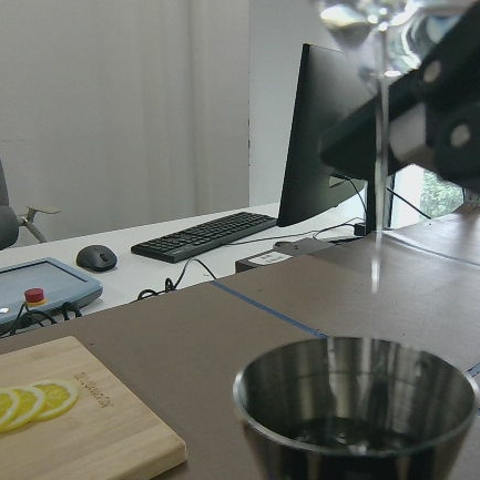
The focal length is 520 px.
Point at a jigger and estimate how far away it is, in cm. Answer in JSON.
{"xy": [356, 421], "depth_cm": 20.9}
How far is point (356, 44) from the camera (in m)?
0.165
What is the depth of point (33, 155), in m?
2.345
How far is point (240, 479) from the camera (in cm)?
39.2
